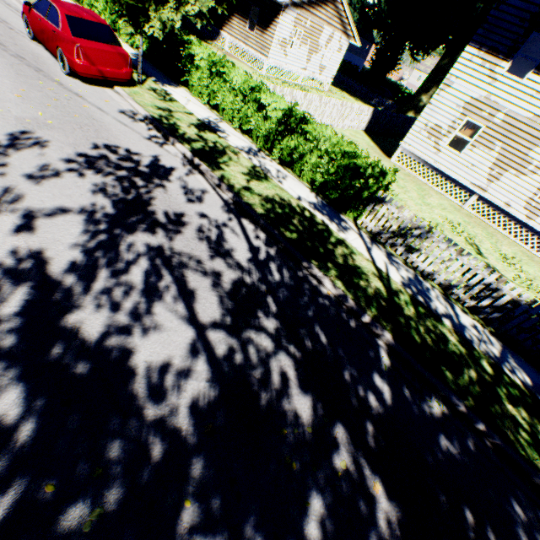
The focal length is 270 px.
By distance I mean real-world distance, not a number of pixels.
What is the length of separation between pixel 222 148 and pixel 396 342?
780 centimetres

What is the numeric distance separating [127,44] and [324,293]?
16.4m

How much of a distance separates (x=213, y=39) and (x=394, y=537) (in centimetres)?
3402

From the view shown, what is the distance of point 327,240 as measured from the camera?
7328 millimetres

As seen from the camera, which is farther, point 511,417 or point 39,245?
point 511,417

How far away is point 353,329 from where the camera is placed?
5.51 meters

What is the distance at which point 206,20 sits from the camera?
2147cm

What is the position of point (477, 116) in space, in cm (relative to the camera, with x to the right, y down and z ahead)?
(1048, -776, 1361)

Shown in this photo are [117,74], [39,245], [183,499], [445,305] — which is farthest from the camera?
[117,74]

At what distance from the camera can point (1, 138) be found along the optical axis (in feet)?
18.5

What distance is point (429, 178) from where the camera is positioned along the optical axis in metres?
15.9

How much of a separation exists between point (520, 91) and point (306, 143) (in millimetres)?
11049

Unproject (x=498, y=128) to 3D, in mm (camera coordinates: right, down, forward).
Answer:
(11220, -6948, 13273)

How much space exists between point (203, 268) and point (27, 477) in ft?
11.3

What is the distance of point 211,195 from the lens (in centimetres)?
705

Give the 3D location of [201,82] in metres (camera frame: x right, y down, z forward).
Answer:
(-2.86, -7.81, 11.23)

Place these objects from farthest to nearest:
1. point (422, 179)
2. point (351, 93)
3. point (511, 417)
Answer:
point (351, 93) > point (422, 179) > point (511, 417)

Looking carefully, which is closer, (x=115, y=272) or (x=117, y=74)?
(x=115, y=272)

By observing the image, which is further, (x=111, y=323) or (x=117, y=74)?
(x=117, y=74)

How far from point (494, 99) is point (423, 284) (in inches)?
479

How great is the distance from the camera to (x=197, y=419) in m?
3.38

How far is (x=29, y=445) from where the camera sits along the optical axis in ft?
8.86

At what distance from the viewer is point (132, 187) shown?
6082 millimetres
